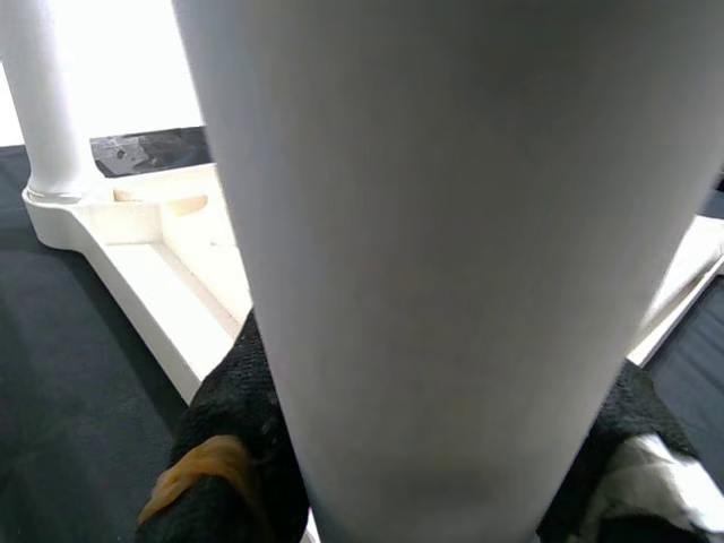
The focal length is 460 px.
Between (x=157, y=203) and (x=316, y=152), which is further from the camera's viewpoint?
(x=157, y=203)

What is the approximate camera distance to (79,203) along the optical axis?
1.009 ft

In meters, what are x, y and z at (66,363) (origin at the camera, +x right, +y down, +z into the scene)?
(-0.158, 0.052, 0.243)

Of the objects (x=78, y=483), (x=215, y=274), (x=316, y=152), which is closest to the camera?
(x=316, y=152)

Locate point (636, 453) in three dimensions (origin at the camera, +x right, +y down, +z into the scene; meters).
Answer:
(0.034, 0.023, 0.057)

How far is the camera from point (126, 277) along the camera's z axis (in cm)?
25.0

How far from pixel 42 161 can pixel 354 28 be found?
0.344m

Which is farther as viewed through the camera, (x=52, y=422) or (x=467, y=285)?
(x=52, y=422)

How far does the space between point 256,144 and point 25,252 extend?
35.0cm

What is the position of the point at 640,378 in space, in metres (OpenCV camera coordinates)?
(0.040, 0.016, 0.067)

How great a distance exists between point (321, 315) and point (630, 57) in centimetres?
3.8

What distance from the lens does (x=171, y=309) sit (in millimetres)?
257

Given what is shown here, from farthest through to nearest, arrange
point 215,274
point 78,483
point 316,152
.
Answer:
1. point 215,274
2. point 78,483
3. point 316,152

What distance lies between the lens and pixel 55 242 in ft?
1.033

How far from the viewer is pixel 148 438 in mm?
211

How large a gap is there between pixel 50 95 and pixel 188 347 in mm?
194

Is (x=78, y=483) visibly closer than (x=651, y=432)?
No

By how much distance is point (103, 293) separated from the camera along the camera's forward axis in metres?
0.286

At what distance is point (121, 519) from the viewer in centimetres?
18.4

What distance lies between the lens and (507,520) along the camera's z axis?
58 mm

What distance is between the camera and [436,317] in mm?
49

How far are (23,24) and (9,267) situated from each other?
151 mm

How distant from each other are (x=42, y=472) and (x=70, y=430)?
0.066 ft
